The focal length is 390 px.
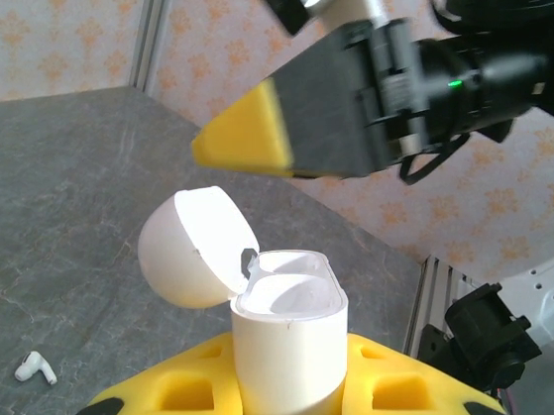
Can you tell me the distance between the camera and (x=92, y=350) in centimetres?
35.8

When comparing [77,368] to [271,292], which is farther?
[77,368]

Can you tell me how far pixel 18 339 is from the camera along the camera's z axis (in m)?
0.341

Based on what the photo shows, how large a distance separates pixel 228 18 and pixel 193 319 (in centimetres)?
59.1

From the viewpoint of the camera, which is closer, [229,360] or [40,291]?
[229,360]

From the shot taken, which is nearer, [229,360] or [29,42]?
[229,360]

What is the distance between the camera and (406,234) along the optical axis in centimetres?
75.9

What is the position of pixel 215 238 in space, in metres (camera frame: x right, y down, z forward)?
(-0.012, 0.006, 0.078)

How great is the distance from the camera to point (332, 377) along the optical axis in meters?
0.065

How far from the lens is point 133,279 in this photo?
43.9 centimetres

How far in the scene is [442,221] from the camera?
72.2cm

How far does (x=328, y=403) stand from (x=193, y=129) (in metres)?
0.773

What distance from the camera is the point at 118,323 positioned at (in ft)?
1.278

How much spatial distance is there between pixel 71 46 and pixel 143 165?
0.931 ft

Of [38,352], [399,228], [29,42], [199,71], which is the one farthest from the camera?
[199,71]

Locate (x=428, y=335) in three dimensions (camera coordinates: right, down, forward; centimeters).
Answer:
(21.7, 18.3, 54.7)

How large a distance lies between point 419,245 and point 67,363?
62.5 centimetres

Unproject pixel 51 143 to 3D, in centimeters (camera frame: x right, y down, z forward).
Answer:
(-33.2, -9.5, 57.9)

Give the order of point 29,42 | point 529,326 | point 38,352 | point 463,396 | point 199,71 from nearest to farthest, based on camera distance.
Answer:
point 463,396
point 38,352
point 529,326
point 29,42
point 199,71

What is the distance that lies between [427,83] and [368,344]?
0.152m

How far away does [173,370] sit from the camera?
2.75 inches

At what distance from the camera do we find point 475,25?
0.653 ft

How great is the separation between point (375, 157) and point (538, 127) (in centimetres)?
59.3
